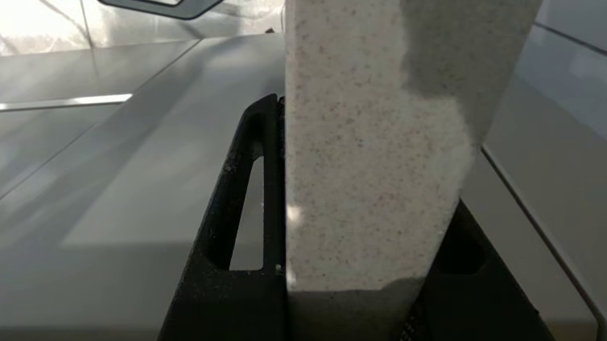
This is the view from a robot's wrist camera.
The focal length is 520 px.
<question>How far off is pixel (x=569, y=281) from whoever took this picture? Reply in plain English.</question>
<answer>From the viewpoint of this photo, pixel (x=569, y=281) is 8.6 inches away.</answer>
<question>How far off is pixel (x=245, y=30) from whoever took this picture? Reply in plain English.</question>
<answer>From the viewpoint of this photo, pixel (x=245, y=30) is 35.1 inches away.</answer>
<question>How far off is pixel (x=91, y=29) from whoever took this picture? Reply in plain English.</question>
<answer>From the viewpoint of this photo, pixel (x=91, y=29) is 35.3 inches away.</answer>
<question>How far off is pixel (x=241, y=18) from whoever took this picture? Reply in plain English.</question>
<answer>From the viewpoint of this photo, pixel (x=241, y=18) is 34.8 inches away.</answer>
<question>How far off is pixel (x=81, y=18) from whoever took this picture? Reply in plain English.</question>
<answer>From the viewpoint of this photo, pixel (x=81, y=18) is 35.0 inches away.</answer>
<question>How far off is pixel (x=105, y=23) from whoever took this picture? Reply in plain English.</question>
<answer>From the viewpoint of this photo, pixel (x=105, y=23) is 35.3 inches away.</answer>
